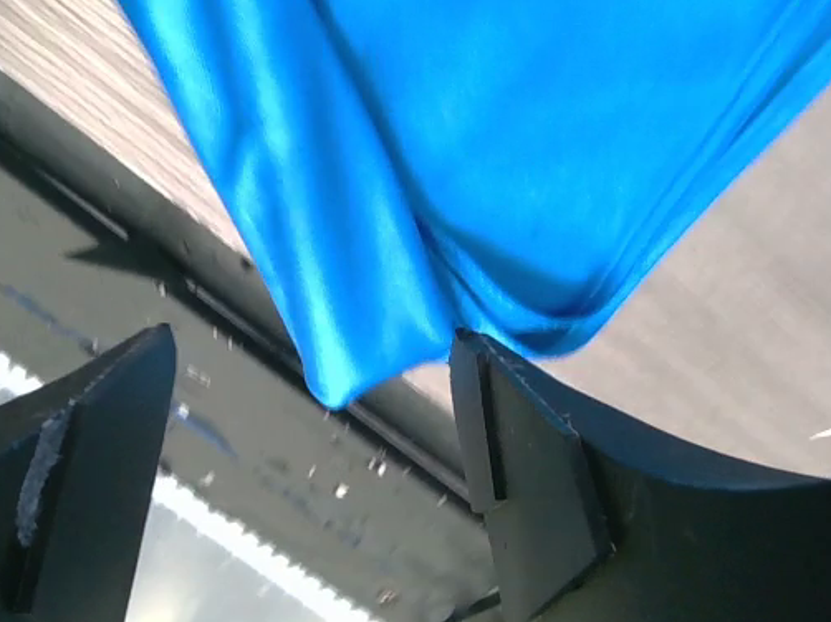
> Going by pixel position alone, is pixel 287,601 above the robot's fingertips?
no
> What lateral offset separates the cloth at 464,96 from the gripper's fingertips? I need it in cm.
right: 4.5 centimeters
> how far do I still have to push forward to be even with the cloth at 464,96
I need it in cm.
approx. 8.7 centimeters
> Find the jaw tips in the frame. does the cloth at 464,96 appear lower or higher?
higher
